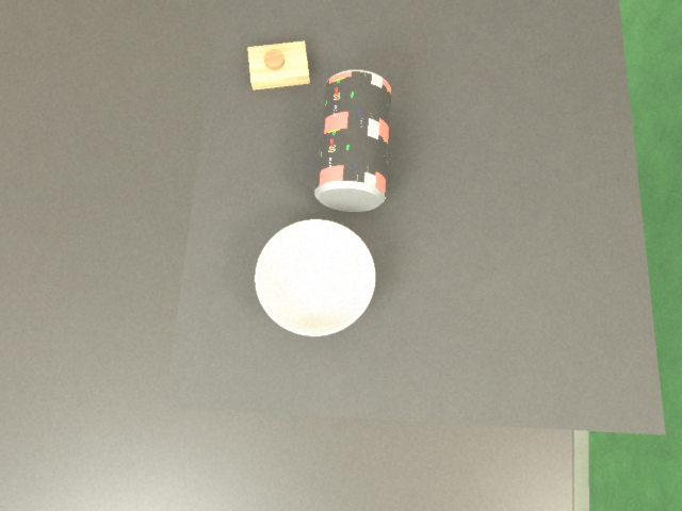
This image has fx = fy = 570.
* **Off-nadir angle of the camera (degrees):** 17
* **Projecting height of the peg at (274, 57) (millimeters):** 7
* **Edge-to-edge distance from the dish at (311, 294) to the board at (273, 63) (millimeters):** 171
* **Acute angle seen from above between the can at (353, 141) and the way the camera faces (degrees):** 4
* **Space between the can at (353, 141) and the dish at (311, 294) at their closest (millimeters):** 24
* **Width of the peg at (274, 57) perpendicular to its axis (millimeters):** 21
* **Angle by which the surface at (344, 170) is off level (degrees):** 10
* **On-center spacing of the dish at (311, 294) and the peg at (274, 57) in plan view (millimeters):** 243
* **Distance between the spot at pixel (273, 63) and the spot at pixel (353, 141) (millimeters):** 146
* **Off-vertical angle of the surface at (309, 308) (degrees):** 90
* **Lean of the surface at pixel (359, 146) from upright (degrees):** 80
